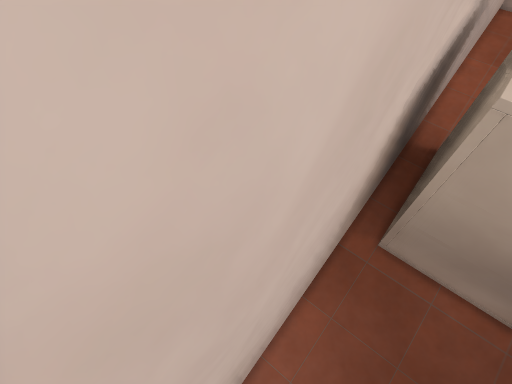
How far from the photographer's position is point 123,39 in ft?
0.296

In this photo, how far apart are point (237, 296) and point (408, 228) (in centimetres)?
98.5

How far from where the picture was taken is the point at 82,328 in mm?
151

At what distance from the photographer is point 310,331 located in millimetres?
1301

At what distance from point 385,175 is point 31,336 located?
1667 millimetres

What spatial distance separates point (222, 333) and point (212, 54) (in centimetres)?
39.1

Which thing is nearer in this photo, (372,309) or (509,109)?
(509,109)

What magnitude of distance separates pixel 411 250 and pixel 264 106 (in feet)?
4.258

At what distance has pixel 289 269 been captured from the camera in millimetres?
617

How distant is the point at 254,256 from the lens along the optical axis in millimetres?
343

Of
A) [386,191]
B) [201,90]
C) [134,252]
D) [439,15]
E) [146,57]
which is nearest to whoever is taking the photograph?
[146,57]

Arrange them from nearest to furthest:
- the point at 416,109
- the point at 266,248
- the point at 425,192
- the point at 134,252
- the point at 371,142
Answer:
the point at 134,252 → the point at 266,248 → the point at 371,142 → the point at 425,192 → the point at 416,109

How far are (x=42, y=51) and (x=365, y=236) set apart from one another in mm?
1522

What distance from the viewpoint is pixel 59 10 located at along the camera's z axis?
74 mm

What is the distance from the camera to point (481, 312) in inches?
50.01

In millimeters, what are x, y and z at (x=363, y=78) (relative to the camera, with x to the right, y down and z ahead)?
(111, -117, 317)

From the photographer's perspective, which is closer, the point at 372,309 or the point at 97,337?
the point at 97,337

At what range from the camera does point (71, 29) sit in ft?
0.256

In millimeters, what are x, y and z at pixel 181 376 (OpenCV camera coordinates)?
(-88, 219, 365)

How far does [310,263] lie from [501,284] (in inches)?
27.79

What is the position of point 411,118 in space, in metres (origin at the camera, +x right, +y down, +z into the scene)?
(0.535, -0.253, 1.059)

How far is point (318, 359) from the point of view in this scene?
1.251 metres

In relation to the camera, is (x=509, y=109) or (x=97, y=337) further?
(x=509, y=109)
